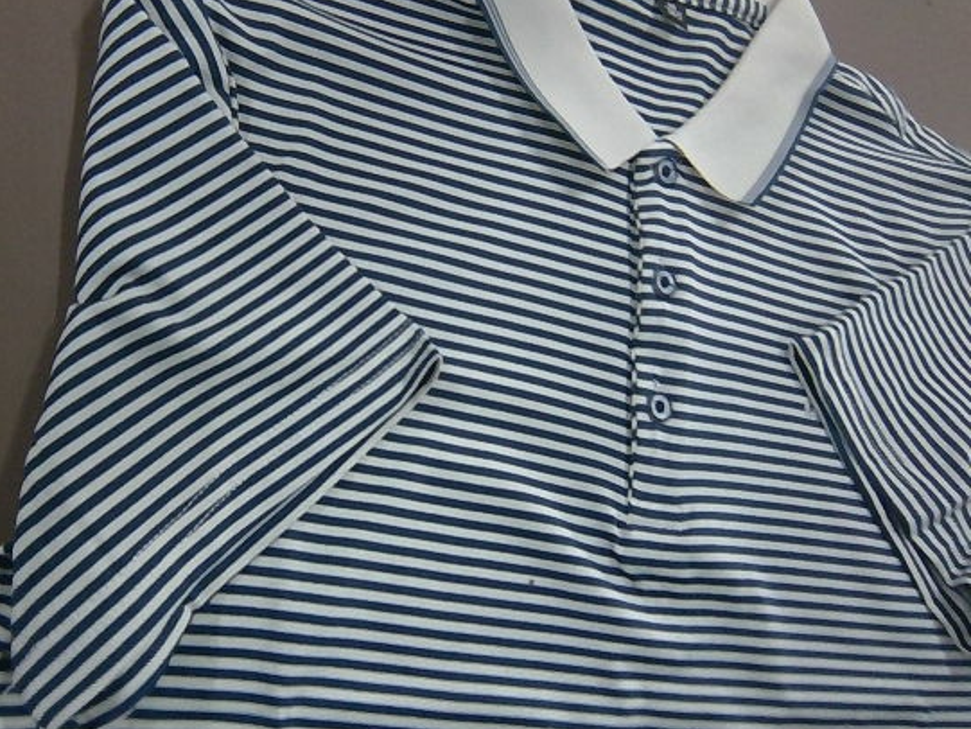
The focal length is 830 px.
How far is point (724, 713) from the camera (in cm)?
30.9
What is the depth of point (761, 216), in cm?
36.8
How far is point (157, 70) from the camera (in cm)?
27.6
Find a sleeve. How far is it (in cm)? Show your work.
Pixel: (236, 363)
Opposite edges: (58, 341), (416, 401)
Span in pixels = √((416 - 58)² + (401 - 341)²) = 363 px
Physical span ≈ 11.6 cm
Depth = focal length · physical span / span in pixels = 830 · 11.6 / 363 = 26.5 cm
